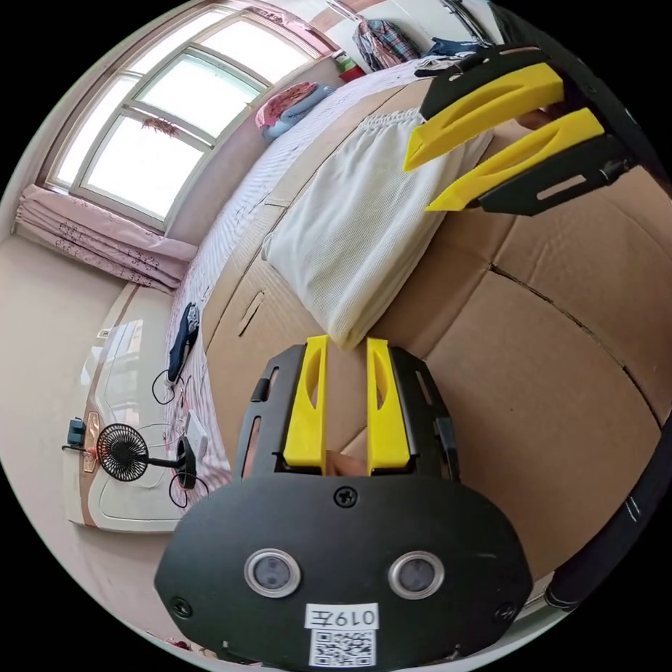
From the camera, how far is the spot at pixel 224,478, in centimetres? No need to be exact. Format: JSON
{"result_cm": 43}
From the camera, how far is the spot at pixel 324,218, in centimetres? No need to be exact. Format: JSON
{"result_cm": 28}
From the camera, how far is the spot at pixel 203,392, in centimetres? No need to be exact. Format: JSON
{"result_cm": 62}
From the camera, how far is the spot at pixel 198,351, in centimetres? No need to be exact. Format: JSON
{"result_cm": 76}
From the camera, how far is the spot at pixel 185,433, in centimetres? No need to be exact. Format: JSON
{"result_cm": 63}
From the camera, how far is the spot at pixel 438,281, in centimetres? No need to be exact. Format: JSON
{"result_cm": 22}
